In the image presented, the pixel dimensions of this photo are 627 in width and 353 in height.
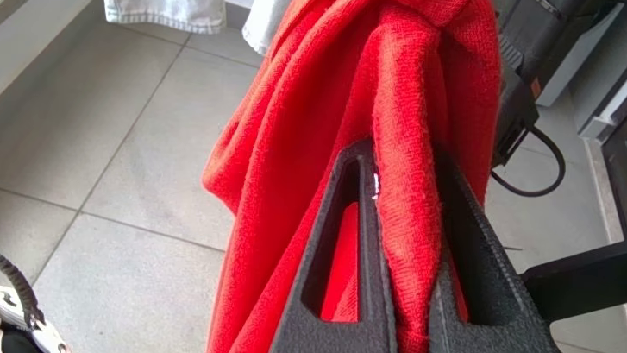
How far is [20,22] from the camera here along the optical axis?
117.6cm

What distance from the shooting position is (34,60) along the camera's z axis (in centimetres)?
127.0

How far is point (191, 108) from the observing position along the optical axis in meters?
1.398

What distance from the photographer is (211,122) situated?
1379 mm

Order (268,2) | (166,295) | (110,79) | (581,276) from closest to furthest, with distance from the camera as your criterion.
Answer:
(581,276) < (268,2) < (166,295) < (110,79)

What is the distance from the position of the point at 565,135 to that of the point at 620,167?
195 millimetres

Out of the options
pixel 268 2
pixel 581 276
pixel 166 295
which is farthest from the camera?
pixel 166 295

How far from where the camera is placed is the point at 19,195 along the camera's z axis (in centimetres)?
112.7

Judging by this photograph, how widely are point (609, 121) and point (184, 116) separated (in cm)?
118.2

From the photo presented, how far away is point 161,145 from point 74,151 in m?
0.181

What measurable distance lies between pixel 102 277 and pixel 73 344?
133mm

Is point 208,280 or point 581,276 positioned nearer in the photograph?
point 581,276

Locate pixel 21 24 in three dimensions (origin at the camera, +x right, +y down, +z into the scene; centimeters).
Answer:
(-60.4, -31.4, 118.5)

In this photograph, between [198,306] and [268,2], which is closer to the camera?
[268,2]

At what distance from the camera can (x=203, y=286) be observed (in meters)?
1.079

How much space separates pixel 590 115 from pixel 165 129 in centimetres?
119.0

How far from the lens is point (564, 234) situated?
4.577 ft

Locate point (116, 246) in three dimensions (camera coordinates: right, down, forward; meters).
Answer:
(-0.379, 0.135, 1.098)

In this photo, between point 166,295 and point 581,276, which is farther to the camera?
point 166,295

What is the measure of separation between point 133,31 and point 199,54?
7.42 inches

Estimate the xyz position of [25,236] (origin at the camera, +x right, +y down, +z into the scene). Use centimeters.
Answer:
(-53.8, 11.3, 107.1)

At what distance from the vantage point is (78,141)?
124.8 cm

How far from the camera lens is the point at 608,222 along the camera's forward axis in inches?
56.56
